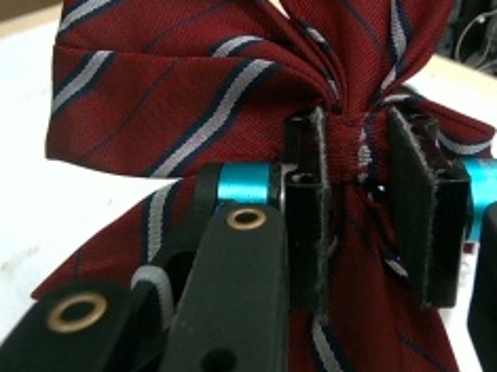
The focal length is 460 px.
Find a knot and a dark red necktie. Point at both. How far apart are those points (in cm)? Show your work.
Knot: at (356, 132), depth ~ 11.0 cm
Dark red necktie: at (189, 68), depth ~ 11.6 cm
Offset across the image ~ 4.4 cm
Depth offset = 11.6 - 11.0 = 0.6 cm
Distance = sqrt(offset across the image**2 + depth offset**2) = sqrt(4.4**2 + 0.6**2) = 4.4 cm
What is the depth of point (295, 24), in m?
0.117
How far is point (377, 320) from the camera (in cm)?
9.3
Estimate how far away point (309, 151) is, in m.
0.090
